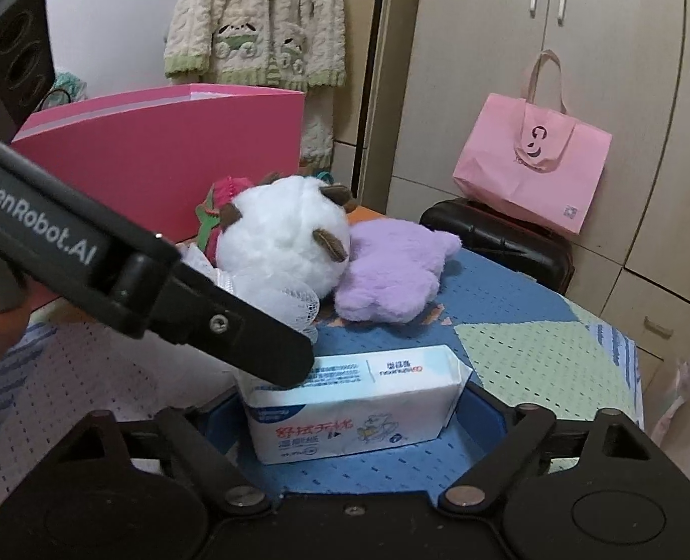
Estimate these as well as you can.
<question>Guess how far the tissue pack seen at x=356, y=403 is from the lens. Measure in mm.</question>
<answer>about 116 millimeters</answer>
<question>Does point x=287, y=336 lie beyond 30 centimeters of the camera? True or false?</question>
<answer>false</answer>
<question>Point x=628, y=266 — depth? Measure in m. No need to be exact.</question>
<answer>about 0.76 meters</answer>
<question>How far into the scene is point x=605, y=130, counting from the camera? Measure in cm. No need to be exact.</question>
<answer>about 68 centimeters</answer>
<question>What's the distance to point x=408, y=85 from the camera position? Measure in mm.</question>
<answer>about 943 millimeters</answer>
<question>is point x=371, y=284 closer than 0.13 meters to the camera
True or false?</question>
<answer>false</answer>
